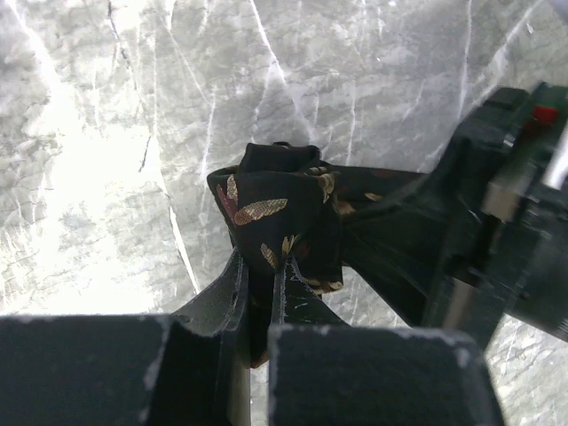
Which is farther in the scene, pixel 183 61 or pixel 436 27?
pixel 436 27

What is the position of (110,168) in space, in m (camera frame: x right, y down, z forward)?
(-0.092, -0.025, 0.183)

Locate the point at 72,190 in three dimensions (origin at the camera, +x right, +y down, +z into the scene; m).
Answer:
(-0.110, -0.013, 0.181)

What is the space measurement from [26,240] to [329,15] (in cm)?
20.6

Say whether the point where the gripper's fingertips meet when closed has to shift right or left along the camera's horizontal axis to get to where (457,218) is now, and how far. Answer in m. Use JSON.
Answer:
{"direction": "right", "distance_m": 0.067}

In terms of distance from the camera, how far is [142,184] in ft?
0.62

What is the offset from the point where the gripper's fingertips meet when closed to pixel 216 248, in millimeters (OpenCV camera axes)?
(-34, 2, 57)

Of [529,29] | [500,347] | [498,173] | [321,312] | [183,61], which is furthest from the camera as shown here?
[500,347]

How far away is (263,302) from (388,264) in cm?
8.6

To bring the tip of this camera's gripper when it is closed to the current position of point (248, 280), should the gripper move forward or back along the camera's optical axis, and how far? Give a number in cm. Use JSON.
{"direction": "back", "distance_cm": 4.4}

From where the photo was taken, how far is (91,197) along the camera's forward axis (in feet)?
0.60

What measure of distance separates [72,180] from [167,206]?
1.94 inches

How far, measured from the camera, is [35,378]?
0.03m

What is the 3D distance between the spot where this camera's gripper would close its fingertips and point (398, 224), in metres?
0.06

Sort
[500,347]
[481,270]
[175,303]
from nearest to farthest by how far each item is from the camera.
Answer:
1. [481,270]
2. [175,303]
3. [500,347]

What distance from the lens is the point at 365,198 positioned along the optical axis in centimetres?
21.7

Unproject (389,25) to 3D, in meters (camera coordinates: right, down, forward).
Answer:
(0.064, -0.114, 0.207)

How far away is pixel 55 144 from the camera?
175mm

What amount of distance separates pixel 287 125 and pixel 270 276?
0.378ft

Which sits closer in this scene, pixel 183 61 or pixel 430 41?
pixel 183 61

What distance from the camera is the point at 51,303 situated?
18.9 centimetres

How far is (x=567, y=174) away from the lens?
0.10 m

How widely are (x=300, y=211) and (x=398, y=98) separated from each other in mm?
135

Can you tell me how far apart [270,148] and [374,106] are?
10.0cm

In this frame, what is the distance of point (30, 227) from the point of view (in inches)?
7.05

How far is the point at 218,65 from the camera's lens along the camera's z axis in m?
0.19
